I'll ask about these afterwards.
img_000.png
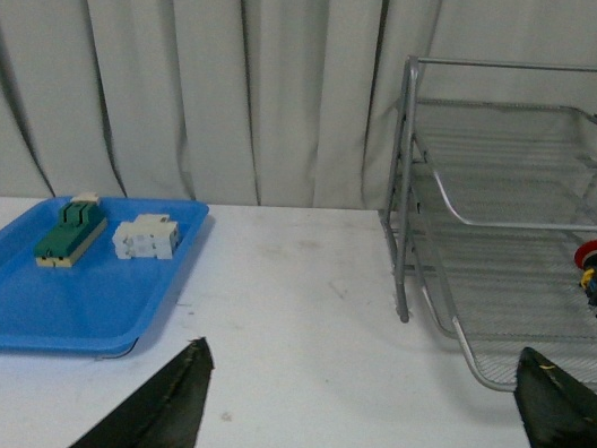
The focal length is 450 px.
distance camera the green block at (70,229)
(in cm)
~62 cm
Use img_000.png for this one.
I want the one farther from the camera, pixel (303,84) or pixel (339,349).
Pixel (303,84)
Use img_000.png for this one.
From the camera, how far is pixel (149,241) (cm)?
~60 cm
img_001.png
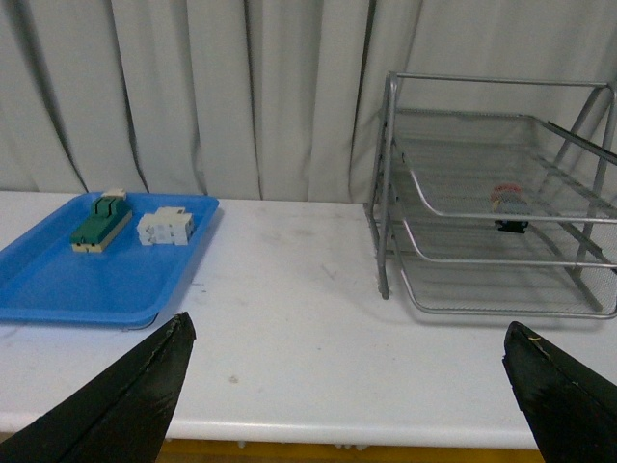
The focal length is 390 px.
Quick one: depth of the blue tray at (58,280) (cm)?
~53 cm
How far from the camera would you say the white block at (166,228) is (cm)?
~59 cm
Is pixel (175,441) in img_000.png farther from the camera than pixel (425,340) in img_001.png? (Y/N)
N
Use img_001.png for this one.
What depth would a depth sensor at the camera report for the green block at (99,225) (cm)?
~60 cm
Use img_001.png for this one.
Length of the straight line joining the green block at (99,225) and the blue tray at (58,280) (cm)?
~11 cm
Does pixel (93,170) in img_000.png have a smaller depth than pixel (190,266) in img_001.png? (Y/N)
N
